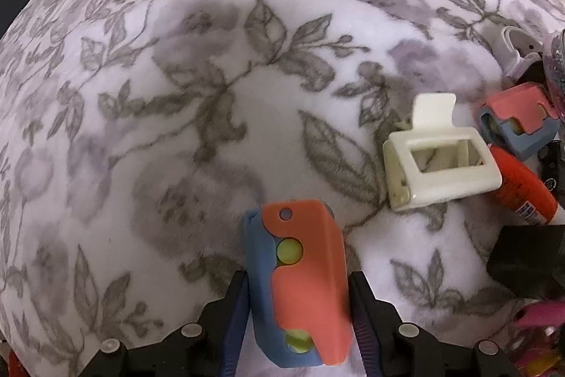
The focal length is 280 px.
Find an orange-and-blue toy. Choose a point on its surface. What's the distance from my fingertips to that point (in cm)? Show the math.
Where the fingertips would meet: at (296, 280), depth ≈ 13.1 cm
Orange-and-blue toy: at (293, 241), depth ≈ 11.0 cm
Forward = object depth − fingertip depth = 11.0 − 13.1 = -2.1 cm
Right of the fingertips ≈ -0.1 cm
Down from the fingertips ≈ -2.2 cm
Distance = √(forward² + right² + down²) = √((-2.1)² + (-0.1)² + (-2.2)²) = 3.0 cm
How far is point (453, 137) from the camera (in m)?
0.112
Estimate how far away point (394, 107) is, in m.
0.138
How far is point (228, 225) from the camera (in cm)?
13.2
